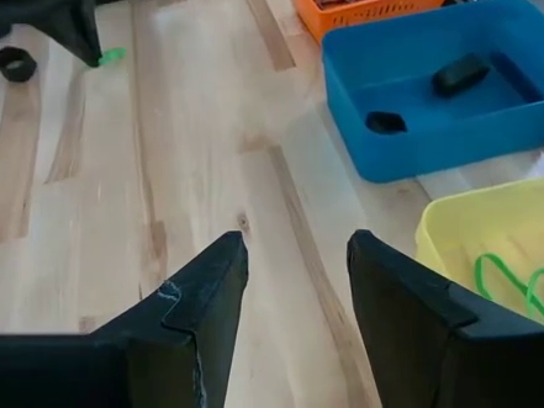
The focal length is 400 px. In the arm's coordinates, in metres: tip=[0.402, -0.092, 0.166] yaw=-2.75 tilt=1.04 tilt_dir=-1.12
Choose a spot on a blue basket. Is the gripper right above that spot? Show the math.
Blue basket: at (390, 150)
Where the gripper would land: (307, 386)
Offset right in the image ≈ 0.066 m
Offset up in the image ≈ 0.139 m
Image right, in the arm's axes = (cos(yaw), sin(yaw)) = (cos(-2.75), sin(-2.75)) = (-0.924, -0.382)
Image up, in the arm's axes = (-sin(yaw), cos(yaw)) = (0.382, -0.924)
Move = offset right · image right + offset up · image up = 0.066 · (-0.924, -0.382) + 0.139 · (0.382, -0.924) = (-0.008, -0.154) m
New position = tip + move = (0.402, -0.092) + (-0.008, -0.154) = (0.394, -0.246) m
Distance to move = √((-0.008)² + (-0.154)²) = 0.154 m
Lined up (within 0.02 m)? 0.154 ≥ 0.02, so no
